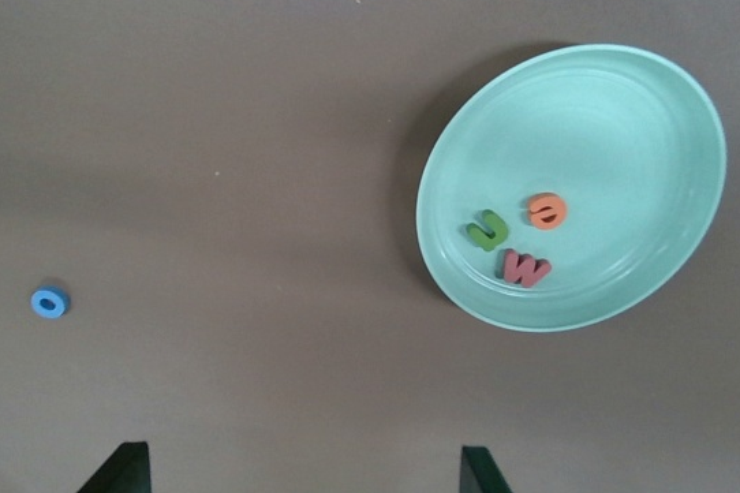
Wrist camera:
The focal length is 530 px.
- remaining fingertip advance to the blue plate @ (606, 127): 191 mm.
- L/R of the blue plate @ (606, 127) w.r.t. gripper: Right.
